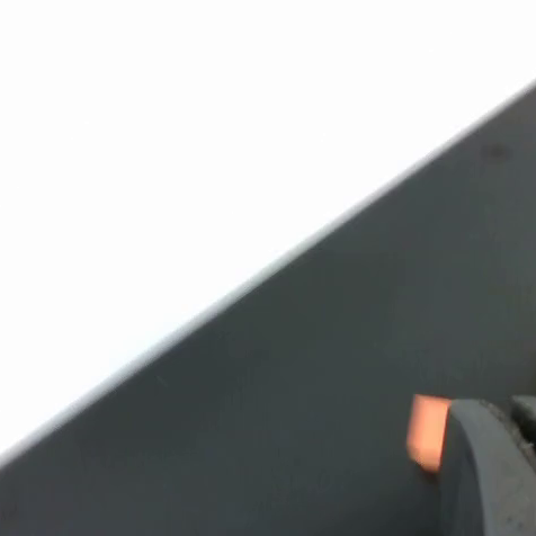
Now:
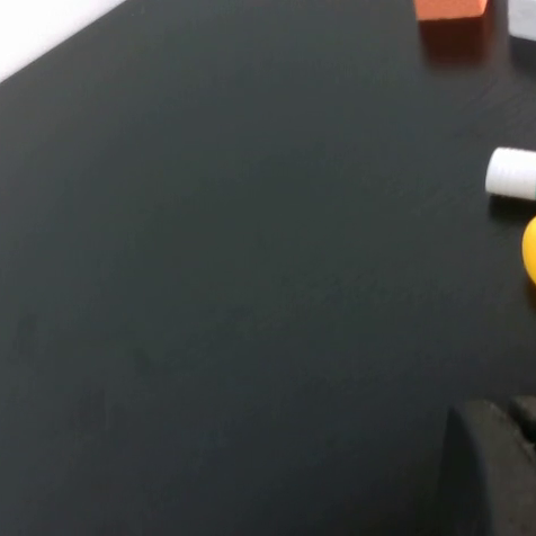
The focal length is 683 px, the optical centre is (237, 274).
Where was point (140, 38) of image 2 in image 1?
[167, 420]
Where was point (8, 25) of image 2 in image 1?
[43, 403]
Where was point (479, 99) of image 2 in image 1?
out of view
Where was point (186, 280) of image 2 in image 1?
out of view
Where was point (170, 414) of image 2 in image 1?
out of view
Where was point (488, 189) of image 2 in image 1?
out of view
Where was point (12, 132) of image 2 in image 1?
[54, 518]
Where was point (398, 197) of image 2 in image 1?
out of view
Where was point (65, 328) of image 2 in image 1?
out of view
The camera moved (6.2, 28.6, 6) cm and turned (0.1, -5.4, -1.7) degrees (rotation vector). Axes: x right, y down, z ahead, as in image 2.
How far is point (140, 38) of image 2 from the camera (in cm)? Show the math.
Same point in image 1: (167, 420)
Lens distortion: small
Corrected for the turn = (167, 420) rotated by (-0.1, 5.4, 1.7) degrees = (227, 419)
Shift in y = 419 - 38 = 381 px
Pixels from centre = 419 - 274 = 145 px
Depth = (focal length × move down - pixels from centre × move ahead) / shift = (683 × 28.6 - 145 × 6) / 381 = (19533.8 - 870) / 381 = 18663.8 / 381 = 49.0 cm
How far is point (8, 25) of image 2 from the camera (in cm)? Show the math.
Same point in image 1: (43, 403)
Lens distortion: small
Corrected for the turn = (43, 403) rotated by (-0.1, 5.4, 1.7) degrees = (107, 397)
Shift in y = 397 - 25 = 372 px
Pixels from centre = 397 - 274 = 123 px
Depth = (focal length × move down - pixels from centre × move ahead) / shift = (683 × 28.6 - 123 × 6) / 372 = (19533.8 - 738) / 372 = 18795.8 / 372 = 50.5 cm
